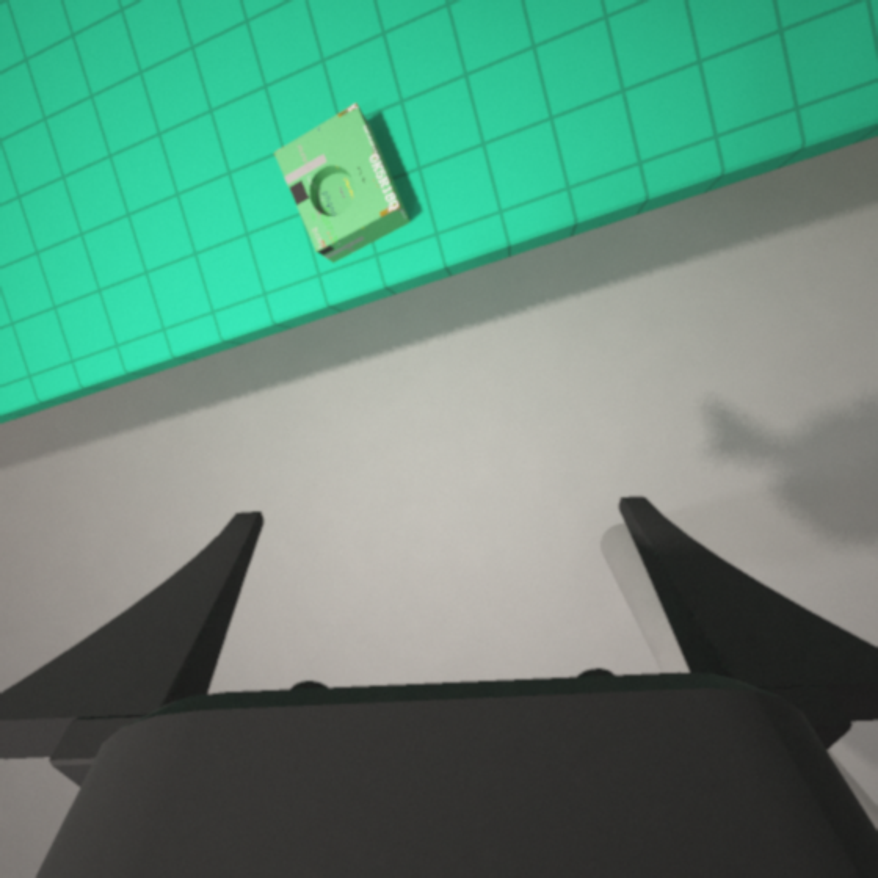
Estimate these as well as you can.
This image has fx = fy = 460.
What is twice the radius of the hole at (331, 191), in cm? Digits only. 2.8
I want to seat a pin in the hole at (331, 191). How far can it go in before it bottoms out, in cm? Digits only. 1.0
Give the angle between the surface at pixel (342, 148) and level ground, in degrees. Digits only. 0
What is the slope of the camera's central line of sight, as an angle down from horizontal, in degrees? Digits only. 78
